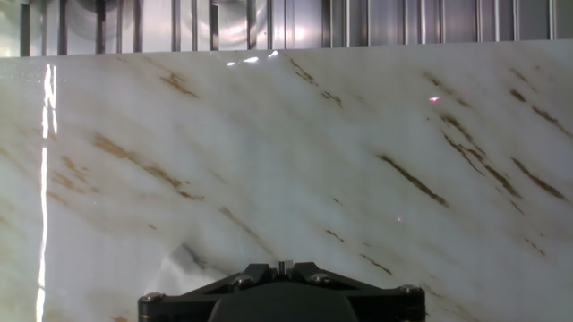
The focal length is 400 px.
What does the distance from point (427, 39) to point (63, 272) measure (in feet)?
1.494

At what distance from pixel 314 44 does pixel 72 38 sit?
0.257 m

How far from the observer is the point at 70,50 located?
0.431 m

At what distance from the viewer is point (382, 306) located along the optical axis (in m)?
0.115

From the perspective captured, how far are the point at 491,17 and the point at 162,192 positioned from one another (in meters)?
0.398

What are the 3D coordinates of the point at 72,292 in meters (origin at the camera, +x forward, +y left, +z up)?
(0.421, 0.224, -0.141)

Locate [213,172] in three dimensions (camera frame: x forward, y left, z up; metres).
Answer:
(0.427, 0.080, -0.016)

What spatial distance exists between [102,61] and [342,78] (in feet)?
0.834

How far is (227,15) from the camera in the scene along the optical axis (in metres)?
0.434

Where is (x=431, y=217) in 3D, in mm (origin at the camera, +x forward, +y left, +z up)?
(428, -151, -64)

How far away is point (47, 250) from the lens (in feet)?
1.385

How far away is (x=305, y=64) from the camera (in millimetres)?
431

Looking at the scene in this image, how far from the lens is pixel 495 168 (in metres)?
0.430

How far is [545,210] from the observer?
1.407ft

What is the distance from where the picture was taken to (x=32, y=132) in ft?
1.396

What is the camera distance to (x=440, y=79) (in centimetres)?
43.2

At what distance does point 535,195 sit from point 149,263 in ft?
1.354

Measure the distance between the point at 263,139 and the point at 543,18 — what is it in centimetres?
32.9
